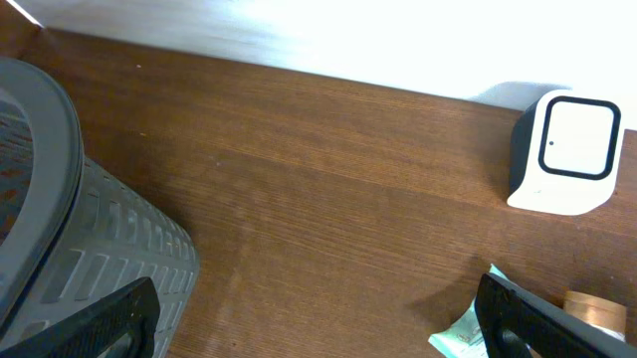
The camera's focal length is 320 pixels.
Where's the grey basket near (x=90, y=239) relative to the claw, left or right?
Compared with the jaws, the grey basket is off to the left.
What is the depth value of the grey basket? Measure in centimeters.
The grey basket has a depth from the camera of 18.7 cm.
